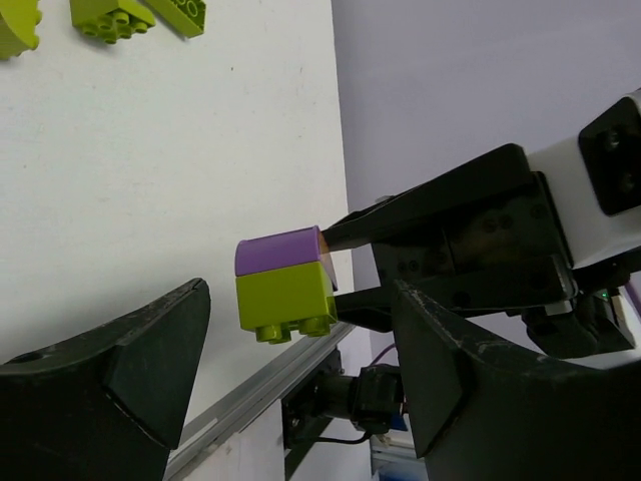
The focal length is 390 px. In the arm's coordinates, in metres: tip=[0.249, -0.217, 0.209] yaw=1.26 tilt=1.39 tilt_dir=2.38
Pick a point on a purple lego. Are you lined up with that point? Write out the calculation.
Purple lego: at (303, 246)
Spot straight below the gripper: (291, 288)
Offset right in the image ~ 0.006 m
Offset up in the image ~ 0.018 m
Image right, in the arm's axes = (cos(yaw), sin(yaw)) = (cos(1.26), sin(1.26)) = (0.306, 0.952)
Image up, in the arm's axes = (-sin(yaw), cos(yaw)) = (-0.952, 0.306)
Move = offset right * image right + offset up * image up = 0.006 * (0.306, 0.952) + 0.018 * (-0.952, 0.306) = (-0.015, 0.011) m
Target = tip + move = (0.249, -0.217) + (-0.015, 0.011) = (0.234, -0.206) m
Distance to move = sqrt((-0.015)**2 + 0.011**2) = 0.019 m
Lined up (within 0.02 m)? 0.019 < 0.02, so yes
